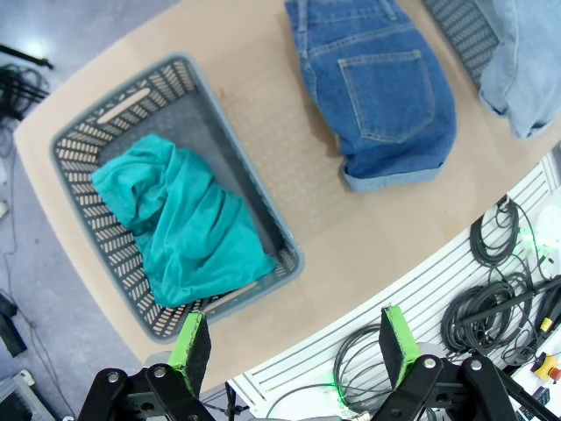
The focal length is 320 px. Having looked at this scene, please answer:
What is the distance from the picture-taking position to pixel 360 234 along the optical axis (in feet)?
1.64

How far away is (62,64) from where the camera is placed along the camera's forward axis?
3.901ft

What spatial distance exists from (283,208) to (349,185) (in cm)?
10.8

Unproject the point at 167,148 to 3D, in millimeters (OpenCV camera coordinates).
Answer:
(-144, -81, 390)

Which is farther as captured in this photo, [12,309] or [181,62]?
[12,309]

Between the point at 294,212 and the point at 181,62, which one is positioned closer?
the point at 181,62

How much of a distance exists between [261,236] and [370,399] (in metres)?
0.51

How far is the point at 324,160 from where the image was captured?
483 mm

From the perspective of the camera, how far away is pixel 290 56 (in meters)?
0.46

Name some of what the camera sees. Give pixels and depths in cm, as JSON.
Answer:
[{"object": "darker mid-blue denim shorts", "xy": [376, 88], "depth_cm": 39.4}, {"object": "teal-green long shirt", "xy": [184, 224], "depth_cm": 38.9}]

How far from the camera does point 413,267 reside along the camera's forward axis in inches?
20.13

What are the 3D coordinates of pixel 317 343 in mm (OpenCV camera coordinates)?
(83, 286, 652)

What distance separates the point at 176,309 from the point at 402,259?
369 millimetres

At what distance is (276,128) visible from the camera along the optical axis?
0.47 metres

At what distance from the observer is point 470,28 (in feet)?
1.33

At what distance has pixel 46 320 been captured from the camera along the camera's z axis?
4.161 ft

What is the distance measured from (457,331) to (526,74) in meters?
0.61

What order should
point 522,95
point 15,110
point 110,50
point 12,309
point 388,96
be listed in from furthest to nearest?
1. point 12,309
2. point 15,110
3. point 110,50
4. point 388,96
5. point 522,95
